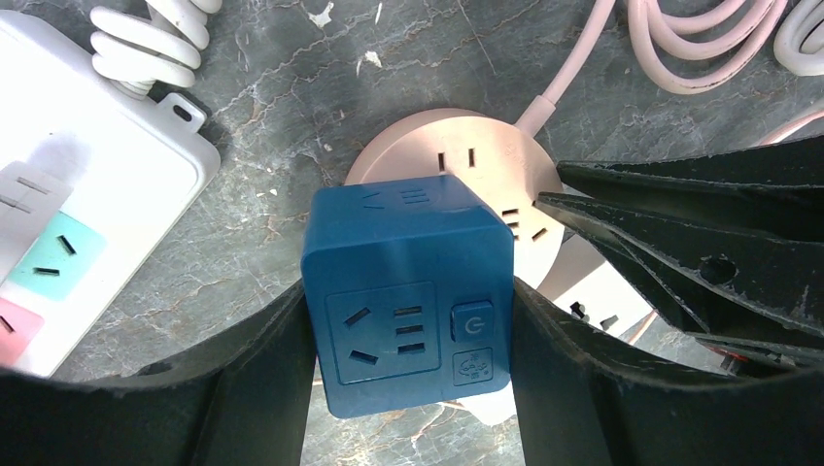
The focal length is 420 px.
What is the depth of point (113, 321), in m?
0.195
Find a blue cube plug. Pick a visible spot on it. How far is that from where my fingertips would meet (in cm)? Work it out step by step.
Where the fingertips would meet: at (413, 287), depth: about 14.9 cm
Blue cube plug: at (407, 261), depth: about 11.3 cm
Forward = object depth - fingertip depth = 11.3 - 14.9 = -3.6 cm
Right of the fingertips: about -0.1 cm
Down from the fingertips: about -1.1 cm
Distance = sqrt(forward^2 + right^2 + down^2) = sqrt((-3.6)^2 + (-0.1)^2 + (-1.1)^2) = 3.8 cm
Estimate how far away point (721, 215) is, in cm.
13.4
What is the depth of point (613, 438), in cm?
6.5
